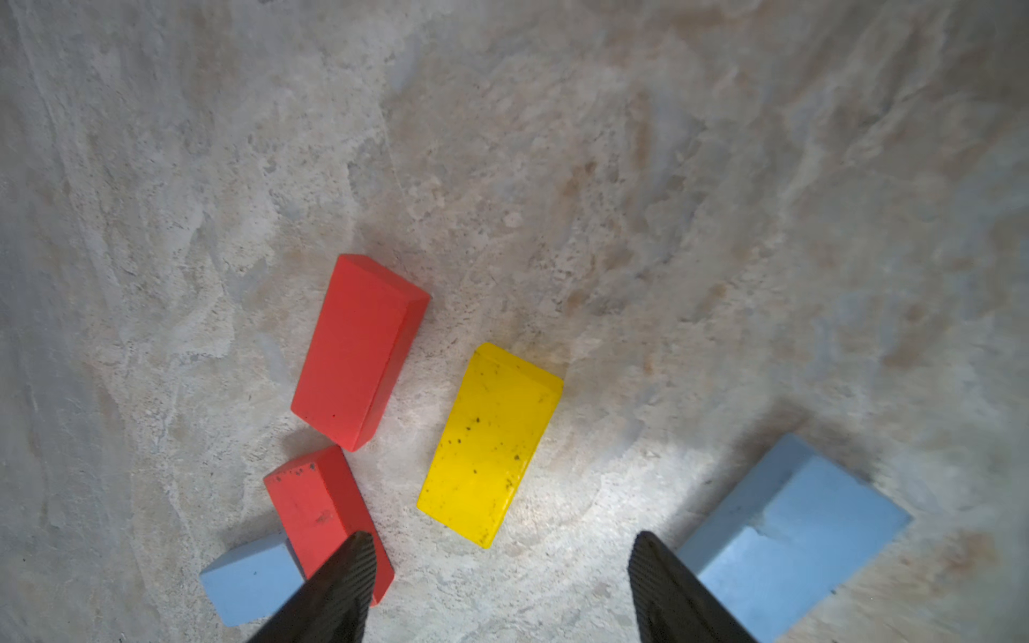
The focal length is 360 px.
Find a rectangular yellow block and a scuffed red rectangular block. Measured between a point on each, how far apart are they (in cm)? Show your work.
Rectangular yellow block: pixel (509, 394), depth ≈ 11.5 cm
Scuffed red rectangular block: pixel (312, 487), depth ≈ 14.4 cm
Gap across the image ≈ 8.7 cm
Depth gap = 14.4 − 11.5 = 2.9 cm
Distance = √(gap across the image² + depth gap²) = √(8.7² + 2.9²) = 9.2 cm
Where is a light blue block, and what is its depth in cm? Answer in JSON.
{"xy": [802, 523], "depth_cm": 10.1}
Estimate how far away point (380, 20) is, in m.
0.115
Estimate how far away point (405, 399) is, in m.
0.142
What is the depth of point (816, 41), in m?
0.091
